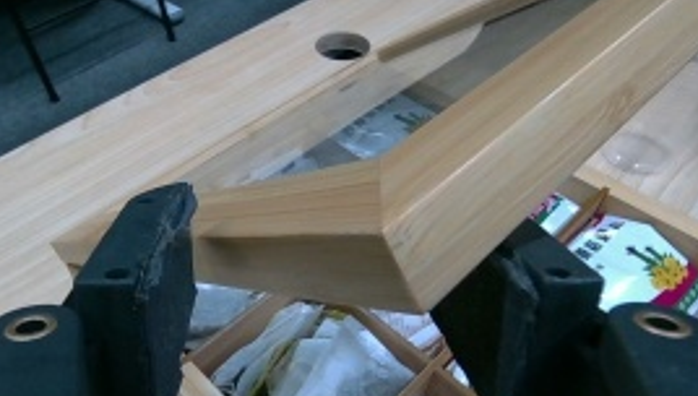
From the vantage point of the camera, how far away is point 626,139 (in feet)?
1.465

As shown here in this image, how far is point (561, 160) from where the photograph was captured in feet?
0.316

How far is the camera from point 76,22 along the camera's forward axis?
1.880 m

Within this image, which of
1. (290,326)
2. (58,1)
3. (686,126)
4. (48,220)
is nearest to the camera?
(290,326)

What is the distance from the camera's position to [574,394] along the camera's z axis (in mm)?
82

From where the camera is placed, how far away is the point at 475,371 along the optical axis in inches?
3.73

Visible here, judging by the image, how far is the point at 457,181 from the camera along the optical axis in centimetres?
8.3

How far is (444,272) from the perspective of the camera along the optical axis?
8.3cm

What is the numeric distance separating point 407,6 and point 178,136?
0.283 m

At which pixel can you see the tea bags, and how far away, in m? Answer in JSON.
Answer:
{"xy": [350, 386], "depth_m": 0.223}

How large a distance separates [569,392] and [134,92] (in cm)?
45.3

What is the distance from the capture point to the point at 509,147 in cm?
8.9

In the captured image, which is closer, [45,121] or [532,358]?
[532,358]

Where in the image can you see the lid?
(506,126)

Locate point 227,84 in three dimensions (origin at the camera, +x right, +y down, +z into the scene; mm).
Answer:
(-103, -96, 478)

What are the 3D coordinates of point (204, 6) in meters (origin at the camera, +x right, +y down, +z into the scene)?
(-0.510, -0.670, 1.988)

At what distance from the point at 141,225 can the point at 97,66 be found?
1.815m

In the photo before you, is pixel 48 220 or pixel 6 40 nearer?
pixel 48 220
